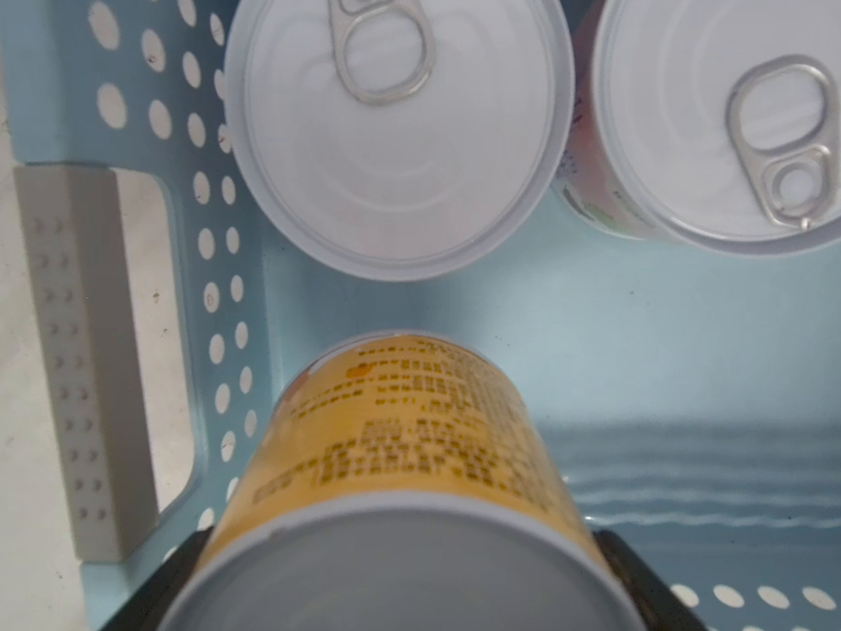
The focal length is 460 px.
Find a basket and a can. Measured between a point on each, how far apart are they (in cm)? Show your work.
Basket: pixel (806, 421), depth: about 16.8 cm
Can: pixel (400, 66), depth: about 9.9 cm
Difference across the image: about 17.4 cm
Depth difference = 16.8 - 9.9 = 6.9 cm
Total distance = sqrt(difference across the image^2 + depth difference^2) = sqrt(17.4^2 + 6.9^2) = 18.7 cm
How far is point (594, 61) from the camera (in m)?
0.10
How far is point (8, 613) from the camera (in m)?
0.21
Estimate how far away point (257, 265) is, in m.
0.16
